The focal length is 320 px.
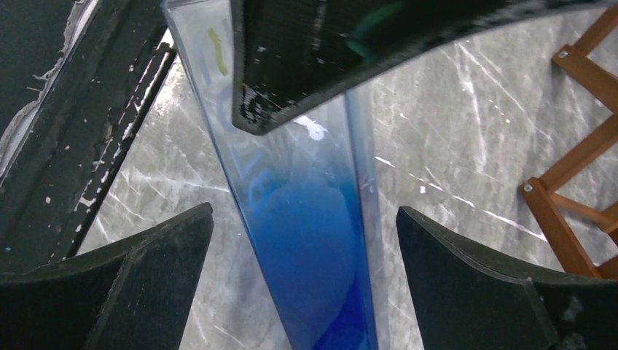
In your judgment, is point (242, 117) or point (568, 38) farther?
point (568, 38)

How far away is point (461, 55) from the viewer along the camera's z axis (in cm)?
32.7

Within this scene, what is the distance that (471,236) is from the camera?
325mm

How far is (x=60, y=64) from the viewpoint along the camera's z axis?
0.236 meters

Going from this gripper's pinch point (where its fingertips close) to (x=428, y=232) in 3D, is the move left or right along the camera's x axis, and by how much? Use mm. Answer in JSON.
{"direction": "right", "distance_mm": 44}

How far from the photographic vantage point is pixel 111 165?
0.247m

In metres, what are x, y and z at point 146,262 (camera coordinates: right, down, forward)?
(-0.050, 0.026, 0.093)

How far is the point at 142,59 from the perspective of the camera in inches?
9.99

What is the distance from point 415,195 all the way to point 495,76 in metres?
0.159

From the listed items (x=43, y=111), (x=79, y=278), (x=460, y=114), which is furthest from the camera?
(x=460, y=114)

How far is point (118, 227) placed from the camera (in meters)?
0.247

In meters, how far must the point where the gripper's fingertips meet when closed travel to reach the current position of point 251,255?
0.141

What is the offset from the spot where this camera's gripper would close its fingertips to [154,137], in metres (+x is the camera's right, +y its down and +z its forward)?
(-0.124, -0.048, 0.106)

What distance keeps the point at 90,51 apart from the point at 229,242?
0.610ft

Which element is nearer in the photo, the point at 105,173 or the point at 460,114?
the point at 105,173

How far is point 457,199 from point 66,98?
356mm

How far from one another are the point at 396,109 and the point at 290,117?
23.0 cm

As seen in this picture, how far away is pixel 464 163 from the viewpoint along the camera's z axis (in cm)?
32.5

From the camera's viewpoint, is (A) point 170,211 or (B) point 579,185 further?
(B) point 579,185

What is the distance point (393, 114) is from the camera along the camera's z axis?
0.307m

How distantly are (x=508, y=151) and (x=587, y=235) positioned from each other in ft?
0.482

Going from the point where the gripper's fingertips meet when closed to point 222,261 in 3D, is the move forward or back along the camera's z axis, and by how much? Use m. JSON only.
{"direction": "forward", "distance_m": 0.116}

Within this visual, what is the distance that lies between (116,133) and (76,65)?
0.059 m

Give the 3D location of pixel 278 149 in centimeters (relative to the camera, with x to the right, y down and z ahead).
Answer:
(-1.4, -0.9, 12.5)

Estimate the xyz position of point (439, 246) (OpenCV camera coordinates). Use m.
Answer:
(0.038, 0.022, 0.097)

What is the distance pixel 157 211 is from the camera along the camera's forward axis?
254mm

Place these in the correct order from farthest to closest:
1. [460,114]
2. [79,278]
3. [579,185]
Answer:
[579,185]
[460,114]
[79,278]
